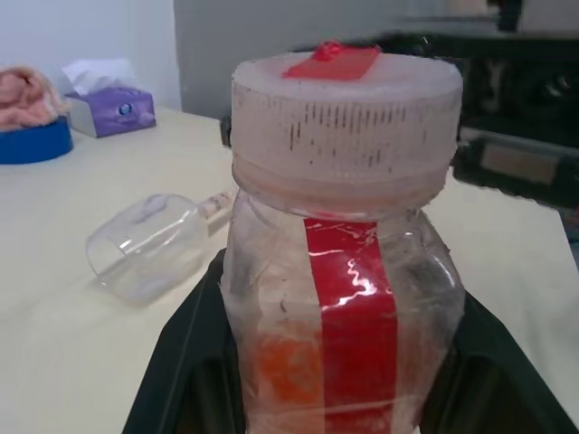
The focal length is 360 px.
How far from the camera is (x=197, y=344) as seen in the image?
60 millimetres

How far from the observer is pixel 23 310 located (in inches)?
10.40

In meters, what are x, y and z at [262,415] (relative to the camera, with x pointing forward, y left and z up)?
(0.066, 0.005, -0.036)

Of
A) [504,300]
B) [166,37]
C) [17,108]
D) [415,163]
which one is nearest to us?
[415,163]

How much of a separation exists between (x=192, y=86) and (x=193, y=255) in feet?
2.206

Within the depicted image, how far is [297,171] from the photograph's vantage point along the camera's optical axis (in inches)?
2.22

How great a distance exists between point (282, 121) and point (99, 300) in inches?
10.93

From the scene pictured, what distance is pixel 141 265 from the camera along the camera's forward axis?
0.279 metres

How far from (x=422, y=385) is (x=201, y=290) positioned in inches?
1.75

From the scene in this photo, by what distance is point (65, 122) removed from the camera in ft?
1.806

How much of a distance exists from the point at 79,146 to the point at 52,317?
41.8 centimetres

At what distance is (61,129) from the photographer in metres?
0.537

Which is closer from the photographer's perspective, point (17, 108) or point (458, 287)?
point (458, 287)

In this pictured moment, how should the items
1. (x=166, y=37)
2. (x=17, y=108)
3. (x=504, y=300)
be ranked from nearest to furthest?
1. (x=504, y=300)
2. (x=17, y=108)
3. (x=166, y=37)

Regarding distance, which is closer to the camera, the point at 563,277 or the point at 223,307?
the point at 223,307

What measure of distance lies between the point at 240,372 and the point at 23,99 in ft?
2.007

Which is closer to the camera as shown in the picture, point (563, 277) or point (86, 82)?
point (563, 277)

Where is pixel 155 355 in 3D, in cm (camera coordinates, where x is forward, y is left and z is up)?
(6.1, 2.3, -2.3)

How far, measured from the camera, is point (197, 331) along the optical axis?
6.3 cm

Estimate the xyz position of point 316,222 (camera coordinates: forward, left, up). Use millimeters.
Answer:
(60, -4, -1)

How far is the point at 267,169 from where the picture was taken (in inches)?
2.30

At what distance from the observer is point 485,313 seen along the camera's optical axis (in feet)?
0.220

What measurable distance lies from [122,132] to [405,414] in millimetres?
699
